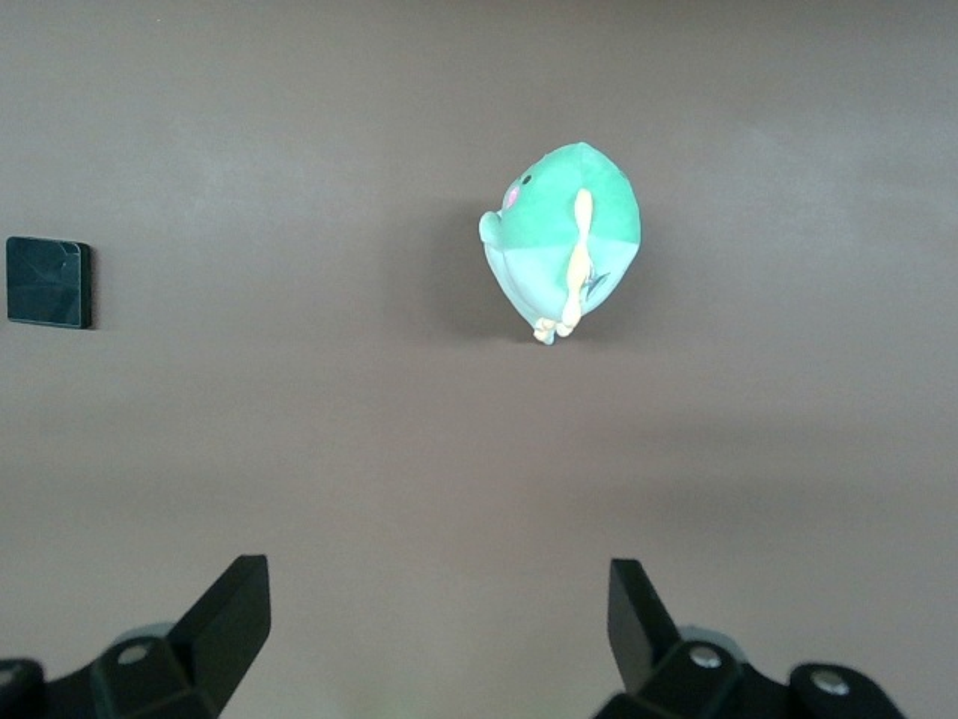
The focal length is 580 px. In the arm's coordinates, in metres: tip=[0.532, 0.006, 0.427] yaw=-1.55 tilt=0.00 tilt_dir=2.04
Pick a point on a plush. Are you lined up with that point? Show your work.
Plush: at (560, 243)
Spot straight below the gripper: (470, 370)
Error right in the image: about 0.067 m
Error up in the image: about 0.112 m
Image right, in the arm's axes = (cos(yaw), sin(yaw)) = (cos(-1.55), sin(-1.55)) = (0.021, -1.000)
Image up, in the arm's axes = (-sin(yaw), cos(yaw)) = (1.000, 0.021)
Move = error right * image right + error up * image up = 0.067 * (0.021, -1.000) + 0.112 * (1.000, 0.021) = (0.113, -0.065) m
New position = tip + move = (0.532, 0.006) + (0.113, -0.065) = (0.645, -0.059) m
Length of the move = sqrt(0.113^2 + (-0.065)^2) = 0.130 m
Lined up (within 0.02 m)? 0.130 >= 0.02, so no
